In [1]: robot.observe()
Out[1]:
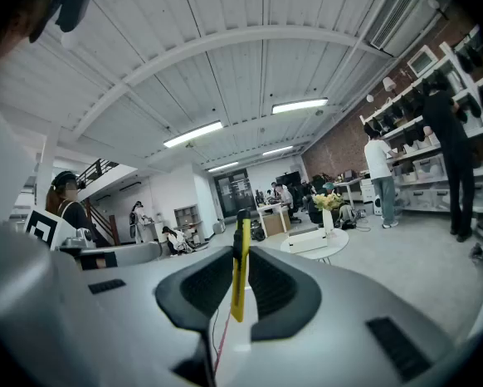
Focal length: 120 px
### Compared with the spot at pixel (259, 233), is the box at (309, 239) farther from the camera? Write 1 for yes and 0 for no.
0

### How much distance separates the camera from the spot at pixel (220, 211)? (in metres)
around 5.15 m

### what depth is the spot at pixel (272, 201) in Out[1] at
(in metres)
around 3.17 m

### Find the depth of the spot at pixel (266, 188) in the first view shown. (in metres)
around 5.21 m

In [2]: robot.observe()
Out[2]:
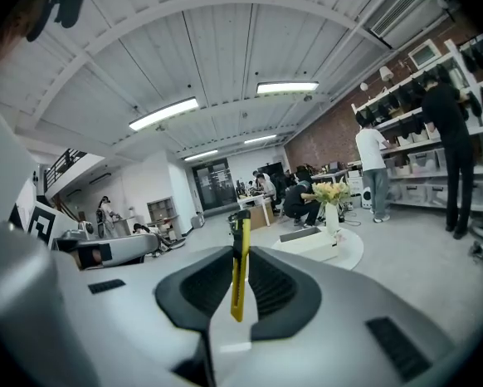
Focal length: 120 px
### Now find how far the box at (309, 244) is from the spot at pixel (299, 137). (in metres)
around 5.13 m

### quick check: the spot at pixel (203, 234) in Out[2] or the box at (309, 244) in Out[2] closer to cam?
the box at (309, 244) in Out[2]

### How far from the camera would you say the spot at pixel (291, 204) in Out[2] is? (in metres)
around 2.11 m

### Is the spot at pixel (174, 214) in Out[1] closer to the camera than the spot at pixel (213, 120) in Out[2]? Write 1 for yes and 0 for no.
0

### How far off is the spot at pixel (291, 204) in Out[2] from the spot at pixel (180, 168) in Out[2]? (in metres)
around 4.08 m

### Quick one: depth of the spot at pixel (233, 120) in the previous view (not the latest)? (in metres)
around 2.62 m

